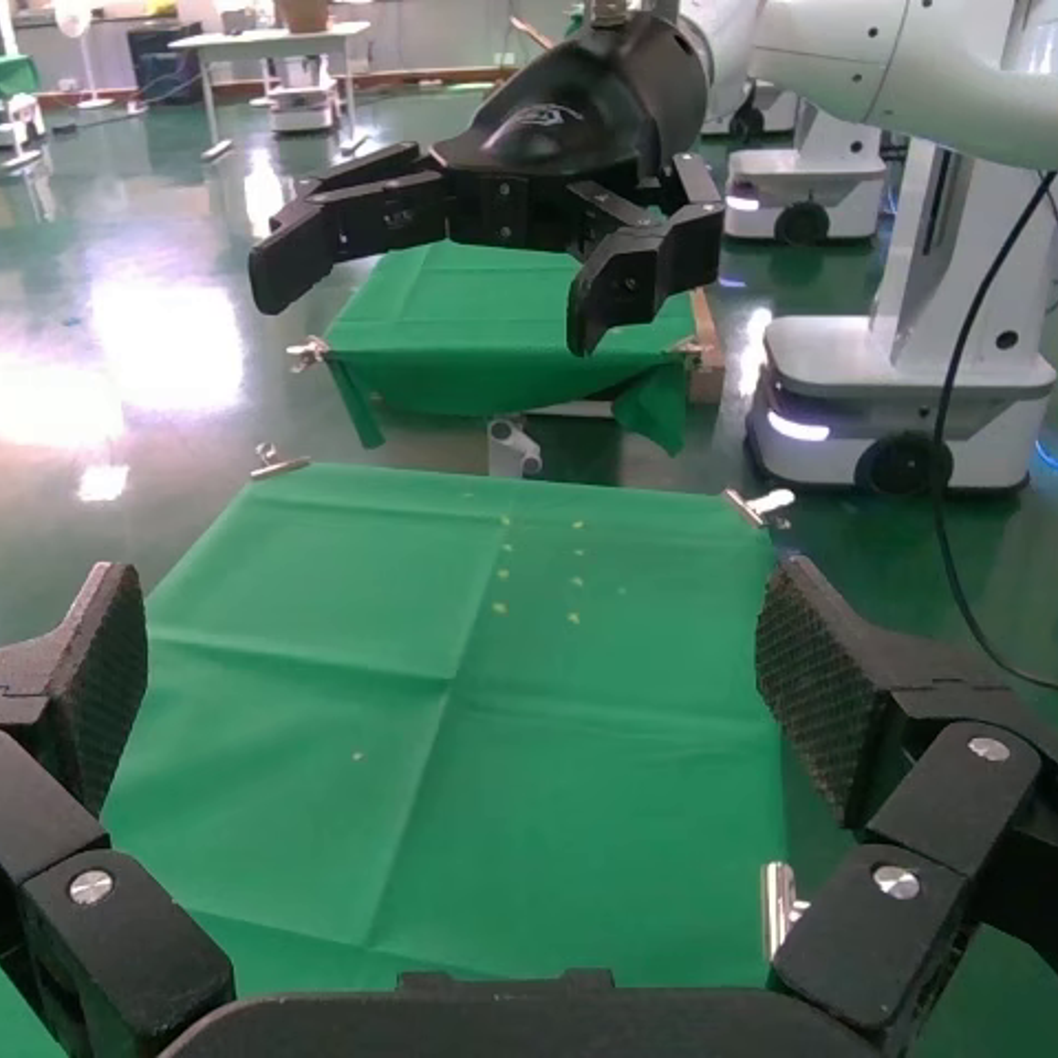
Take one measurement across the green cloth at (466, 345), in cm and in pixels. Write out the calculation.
Physical size ≈ 51.5 cm
Opposite edges: (329, 343), (670, 350)
Size in the image = √((670 − 329)² + (350 − 343)²) = 341 px
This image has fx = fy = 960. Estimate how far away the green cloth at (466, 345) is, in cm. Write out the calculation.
Depth = focal length × physical size / size in the image = 960 × 51.5 / 341 = 145.0 cm
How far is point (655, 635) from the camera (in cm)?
84.9
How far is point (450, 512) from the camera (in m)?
1.036
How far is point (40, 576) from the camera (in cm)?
202.6
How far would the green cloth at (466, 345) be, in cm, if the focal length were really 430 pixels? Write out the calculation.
Depth = focal length × physical size / size in the image = 430 × 51.5 / 341 = 64.9 cm
